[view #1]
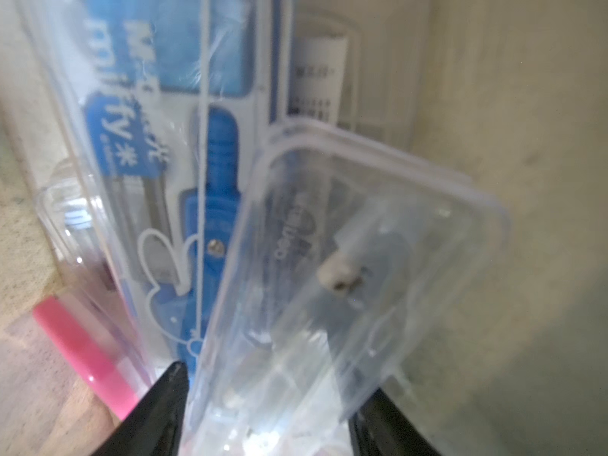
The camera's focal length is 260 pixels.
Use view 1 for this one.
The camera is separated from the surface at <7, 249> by 8.5 centimeters.
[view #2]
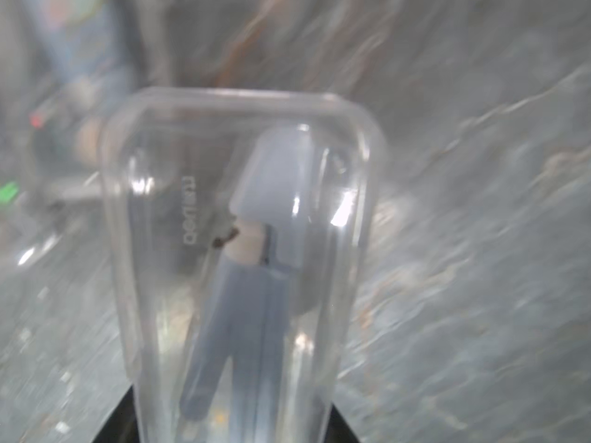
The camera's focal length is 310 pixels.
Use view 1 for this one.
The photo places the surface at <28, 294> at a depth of 9.5 centimeters.
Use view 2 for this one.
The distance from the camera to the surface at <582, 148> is 10.3 centimeters.
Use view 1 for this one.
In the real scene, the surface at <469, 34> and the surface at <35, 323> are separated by 18.3 centimeters, point to point.
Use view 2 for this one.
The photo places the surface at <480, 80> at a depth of 9.3 centimeters.
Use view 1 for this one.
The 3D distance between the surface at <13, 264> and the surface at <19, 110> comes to 5.6 centimeters.
